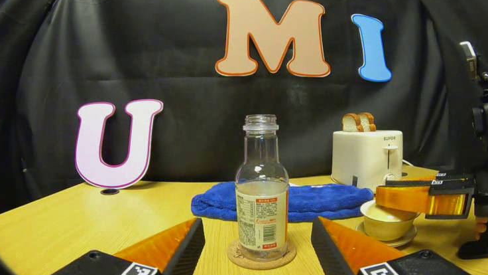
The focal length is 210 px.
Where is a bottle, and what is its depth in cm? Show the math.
Position in the image: (261, 180)
Endpoints: (235, 187), (288, 187)
Size in the image = 288 - 235 = 53 px
Actual size ~ 5.1 cm
Distance from the camera = focal length * actual size / size in the image = 210 * 5.1 / 53 = 20.2 cm
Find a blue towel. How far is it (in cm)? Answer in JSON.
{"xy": [331, 202], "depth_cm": 32.2}
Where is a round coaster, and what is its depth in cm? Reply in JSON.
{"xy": [235, 255], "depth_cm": 20.7}
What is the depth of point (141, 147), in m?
0.483
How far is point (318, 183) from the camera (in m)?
0.561
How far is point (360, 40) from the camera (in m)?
0.612
